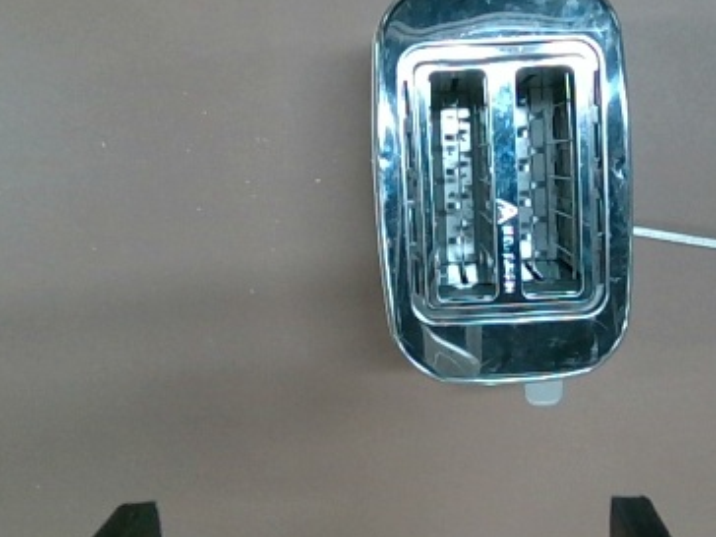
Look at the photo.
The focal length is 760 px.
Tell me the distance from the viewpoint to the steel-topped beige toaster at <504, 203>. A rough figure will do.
Approximately 45 centimeters.
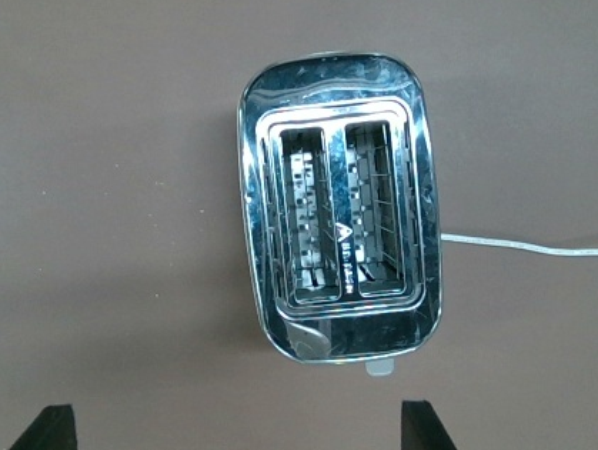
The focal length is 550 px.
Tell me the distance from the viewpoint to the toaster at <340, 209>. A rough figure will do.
Approximately 44 centimeters.
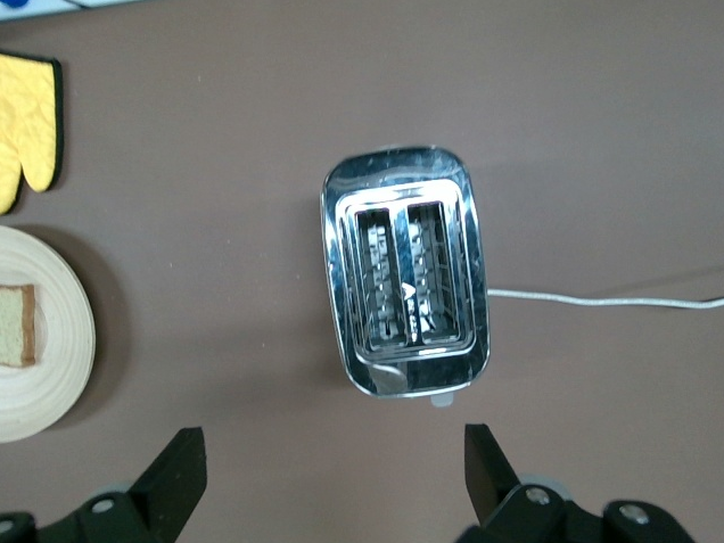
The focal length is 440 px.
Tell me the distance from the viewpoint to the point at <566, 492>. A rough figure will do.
Approximately 62 centimeters.
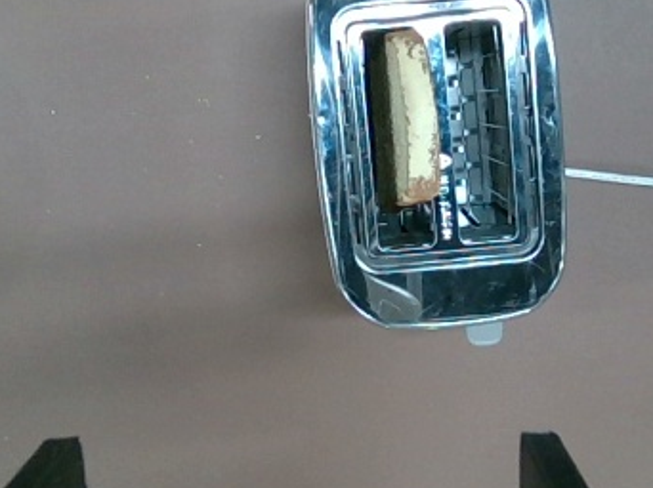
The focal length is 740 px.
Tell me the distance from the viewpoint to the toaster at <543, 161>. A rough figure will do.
Approximately 46 centimeters.
